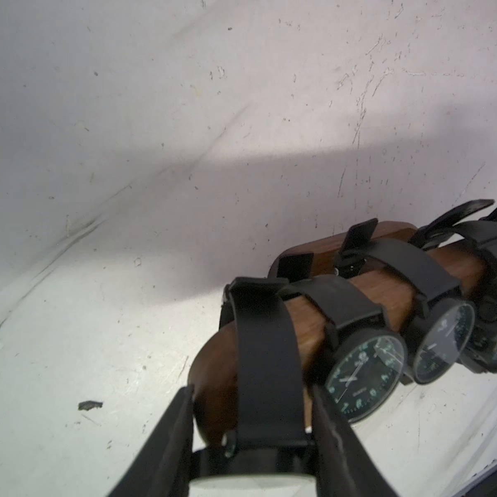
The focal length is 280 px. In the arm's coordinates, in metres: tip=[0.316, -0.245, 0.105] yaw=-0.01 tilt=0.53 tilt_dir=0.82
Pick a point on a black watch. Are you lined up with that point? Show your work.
Black watch: at (263, 343)
Where the gripper would land: (255, 403)
Error right in the image ≈ -0.004 m
Error up in the image ≈ 0.027 m
Image right, in the arm's axes = (cos(yaw), sin(yaw)) = (cos(-0.01), sin(-0.01)) = (1.000, -0.010)
Image up, in the arm's axes = (-sin(yaw), cos(yaw)) = (0.010, 1.000)
Move = error right × image right + error up × image up = -0.004 × (1.000, -0.010) + 0.027 × (0.010, 1.000) = (-0.004, 0.027) m
Target = tip + move = (0.316, -0.245) + (-0.004, 0.027) = (0.312, -0.218) m
Distance to move = √((-0.004)² + 0.027²) = 0.027 m
Lined up (within 0.02 m)? 0.027 ≥ 0.02, so no
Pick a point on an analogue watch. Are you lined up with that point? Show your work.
Analogue watch: at (365, 375)
Where the gripper would land: (255, 403)
Error right in the image ≈ 0.034 m
Error up in the image ≈ 0.010 m
Image right, in the arm's axes = (cos(yaw), sin(yaw)) = (cos(-0.01), sin(-0.01)) = (1.000, -0.010)
Image up, in the arm's axes = (-sin(yaw), cos(yaw)) = (0.010, 1.000)
Move = error right × image right + error up × image up = 0.034 × (1.000, -0.010) + 0.010 × (0.010, 1.000) = (0.034, 0.010) m
Target = tip + move = (0.316, -0.245) + (0.034, 0.010) = (0.350, -0.235) m
Distance to move = √(0.034² + 0.010²) = 0.035 m
Lined up (within 0.02 m)? 0.035 ≥ 0.02, so no
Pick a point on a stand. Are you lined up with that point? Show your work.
Stand: at (394, 293)
Where the gripper would land: (255, 403)
Error right in the image ≈ 0.056 m
Error up in the image ≈ 0.032 m
Image right, in the arm's axes = (cos(yaw), sin(yaw)) = (cos(-0.01), sin(-0.01)) = (1.000, -0.010)
Image up, in the arm's axes = (-sin(yaw), cos(yaw)) = (0.010, 1.000)
Move = error right × image right + error up × image up = 0.056 × (1.000, -0.010) + 0.032 × (0.010, 1.000) = (0.056, 0.031) m
Target = tip + move = (0.316, -0.245) + (0.056, 0.031) = (0.372, -0.214) m
Distance to move = √(0.056² + 0.031²) = 0.064 m
Lined up (within 0.02 m)? 0.064 ≥ 0.02, so no
